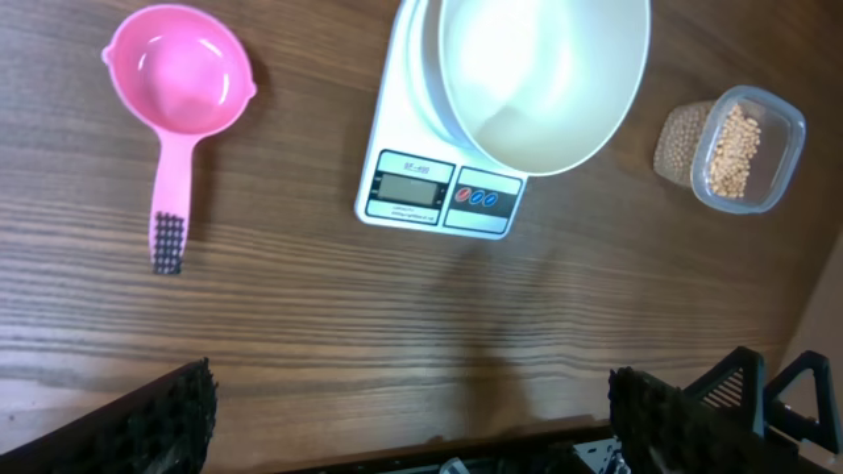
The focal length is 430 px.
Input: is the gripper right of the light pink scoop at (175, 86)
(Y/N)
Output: Y.
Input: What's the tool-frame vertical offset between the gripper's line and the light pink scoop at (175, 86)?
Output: 4.0 cm up.
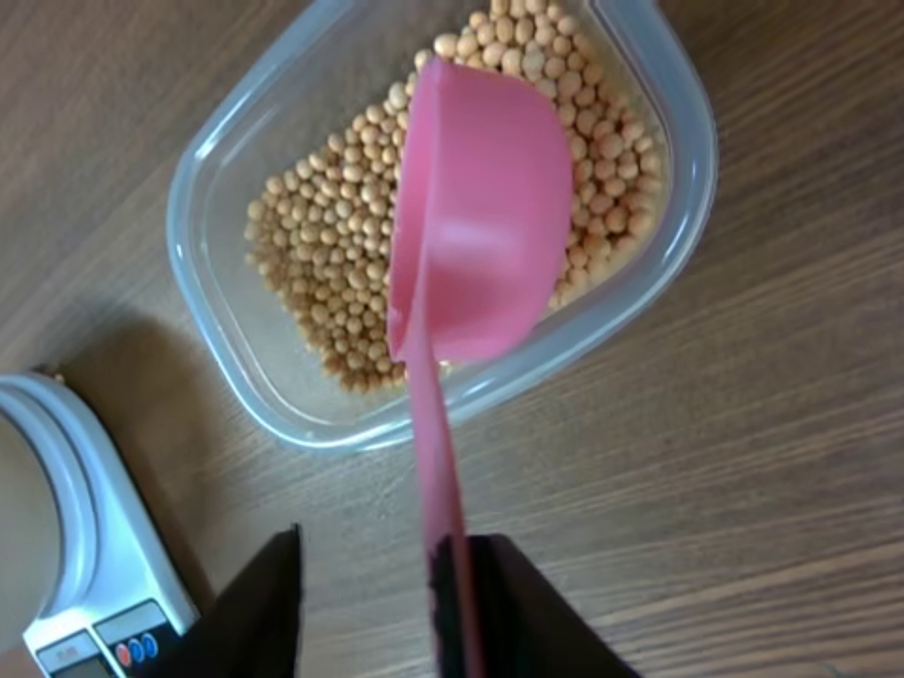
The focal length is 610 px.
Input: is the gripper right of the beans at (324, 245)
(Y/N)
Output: Y.
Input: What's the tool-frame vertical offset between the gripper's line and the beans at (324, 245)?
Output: 0.8 cm up.
